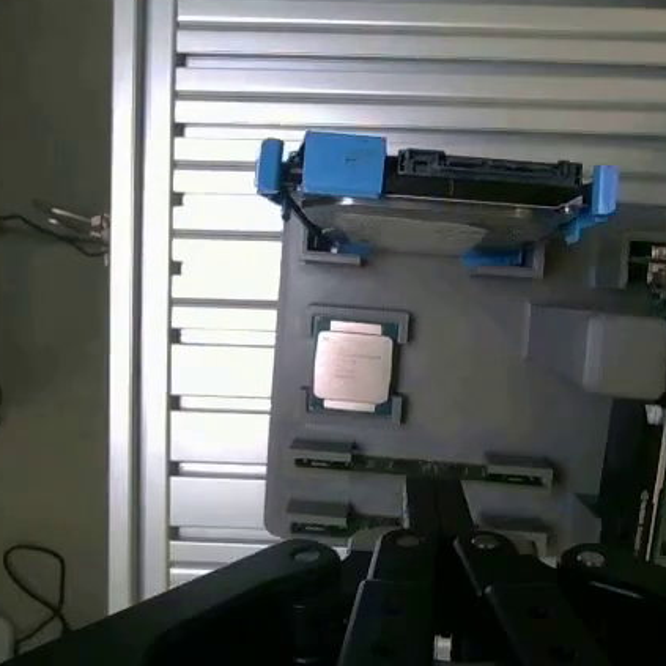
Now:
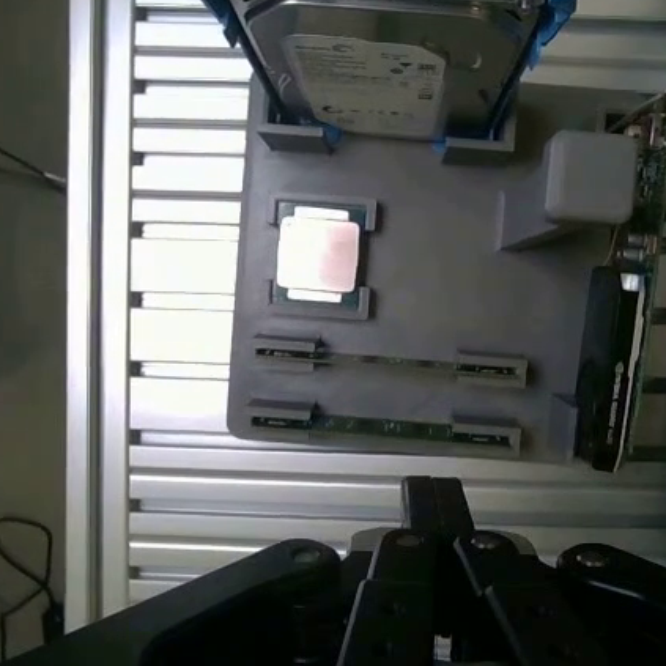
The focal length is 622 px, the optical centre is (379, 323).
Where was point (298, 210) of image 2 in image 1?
[333, 324]
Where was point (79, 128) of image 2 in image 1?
[120, 238]
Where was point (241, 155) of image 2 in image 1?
[276, 264]
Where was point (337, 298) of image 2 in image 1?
[371, 408]
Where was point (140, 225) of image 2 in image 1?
[179, 331]
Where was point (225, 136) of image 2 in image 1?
[261, 246]
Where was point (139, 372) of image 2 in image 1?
[178, 469]
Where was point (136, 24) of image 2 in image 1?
[174, 138]
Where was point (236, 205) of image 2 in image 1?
[273, 313]
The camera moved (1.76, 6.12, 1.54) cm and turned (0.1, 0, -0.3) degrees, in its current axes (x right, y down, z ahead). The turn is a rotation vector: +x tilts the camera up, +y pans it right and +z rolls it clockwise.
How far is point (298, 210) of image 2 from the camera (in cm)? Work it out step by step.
Match in image 1: (333, 324)
Lens distortion: small
Corrected for the turn = (333, 324) rotated by (-0.1, 0, 0.3) degrees = (333, 325)
Disparity in y = 325 - 210 = 115 px
Pixels from centre = 325 - 323 = 2 px
Depth = (focal length * move down - pixels from centre * move ahead) / disparity = (622 * 6.12 - 2 * 1.54) / 115 = (3806.64 - 3.08) / 115 = 3803.56 / 115 = 33.1 cm
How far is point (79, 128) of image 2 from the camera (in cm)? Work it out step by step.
Match in image 1: (120, 238)
Lens distortion: small
Corrected for the turn = (120, 238) rotated by (-0.1, 0, 0.3) degrees = (121, 238)
Disparity in y = 238 - 128 = 110 px
Pixels from centre = 238 - 323 = -85 px
Depth = (focal length * move down - pixels from centre * move ahead) / disparity = (622 * 6.12 - (-85) * 1.54) / 110 = (3806.64 - (-130.9)) / 110 = 3937.54 / 110 = 35.8 cm
